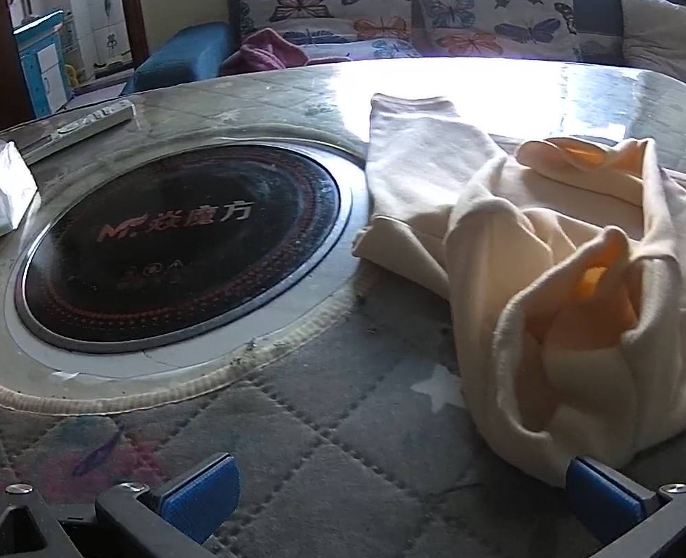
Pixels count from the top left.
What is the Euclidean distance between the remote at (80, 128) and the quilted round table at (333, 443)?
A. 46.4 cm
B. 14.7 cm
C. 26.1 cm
A
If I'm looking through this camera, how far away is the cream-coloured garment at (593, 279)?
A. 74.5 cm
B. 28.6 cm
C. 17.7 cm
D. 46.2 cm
C
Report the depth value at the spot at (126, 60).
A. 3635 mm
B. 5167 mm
A
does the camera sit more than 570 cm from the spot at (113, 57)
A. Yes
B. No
B
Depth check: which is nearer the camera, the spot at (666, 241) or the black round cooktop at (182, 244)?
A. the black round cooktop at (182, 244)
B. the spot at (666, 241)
B
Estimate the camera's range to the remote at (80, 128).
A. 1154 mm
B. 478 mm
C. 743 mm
B
